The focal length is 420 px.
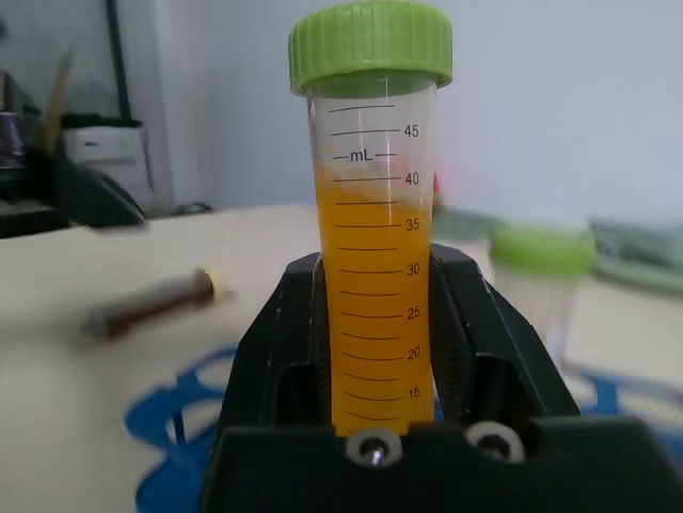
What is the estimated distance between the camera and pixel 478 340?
66 mm

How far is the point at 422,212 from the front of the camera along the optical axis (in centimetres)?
8.6

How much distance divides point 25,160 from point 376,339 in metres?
0.209

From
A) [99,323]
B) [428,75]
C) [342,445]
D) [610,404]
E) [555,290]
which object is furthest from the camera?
[99,323]

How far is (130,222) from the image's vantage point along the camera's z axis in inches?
7.69

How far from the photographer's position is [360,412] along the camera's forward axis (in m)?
0.098

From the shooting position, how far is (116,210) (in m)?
0.196

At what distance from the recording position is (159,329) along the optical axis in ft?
1.071

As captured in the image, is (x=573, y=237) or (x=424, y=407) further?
(x=573, y=237)

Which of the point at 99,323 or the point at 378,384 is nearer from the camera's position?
the point at 378,384

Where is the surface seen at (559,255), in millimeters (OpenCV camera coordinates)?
(70, 0, 134)

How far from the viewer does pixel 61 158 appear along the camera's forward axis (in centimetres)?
20.8

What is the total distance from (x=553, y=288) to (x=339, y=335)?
8.2cm

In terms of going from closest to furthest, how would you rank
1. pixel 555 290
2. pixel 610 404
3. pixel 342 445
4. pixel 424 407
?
pixel 342 445 < pixel 424 407 < pixel 555 290 < pixel 610 404

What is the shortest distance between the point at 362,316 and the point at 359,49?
0.169ft

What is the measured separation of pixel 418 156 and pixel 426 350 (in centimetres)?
4.3

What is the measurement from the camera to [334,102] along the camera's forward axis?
0.261ft

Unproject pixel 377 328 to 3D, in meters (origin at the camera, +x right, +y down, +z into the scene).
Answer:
(0.008, 0.015, 0.090)

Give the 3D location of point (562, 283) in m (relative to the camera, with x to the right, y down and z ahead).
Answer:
(0.072, 0.009, 0.136)

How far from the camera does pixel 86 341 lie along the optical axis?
0.305 metres

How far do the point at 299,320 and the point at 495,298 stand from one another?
0.116 ft

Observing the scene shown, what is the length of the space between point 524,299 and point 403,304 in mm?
74

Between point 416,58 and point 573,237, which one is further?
point 573,237
